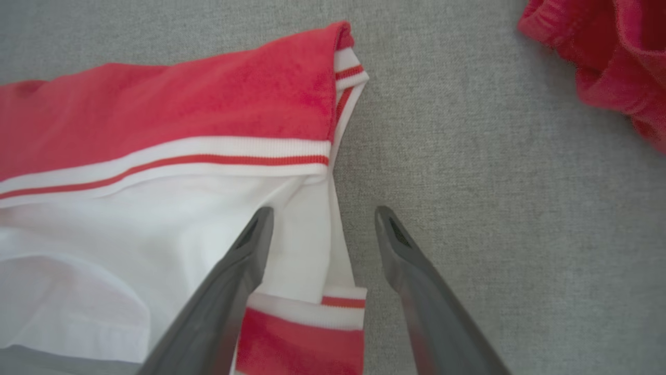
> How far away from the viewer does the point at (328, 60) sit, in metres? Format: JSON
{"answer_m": 0.097}
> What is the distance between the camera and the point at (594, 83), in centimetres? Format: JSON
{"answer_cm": 8.4}
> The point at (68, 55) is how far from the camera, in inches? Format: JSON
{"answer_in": 6.0}
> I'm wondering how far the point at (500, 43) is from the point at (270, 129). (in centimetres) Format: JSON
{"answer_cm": 11.1}
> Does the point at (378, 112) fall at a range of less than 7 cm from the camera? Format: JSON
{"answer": false}
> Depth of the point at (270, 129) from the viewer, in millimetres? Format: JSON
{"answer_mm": 98}
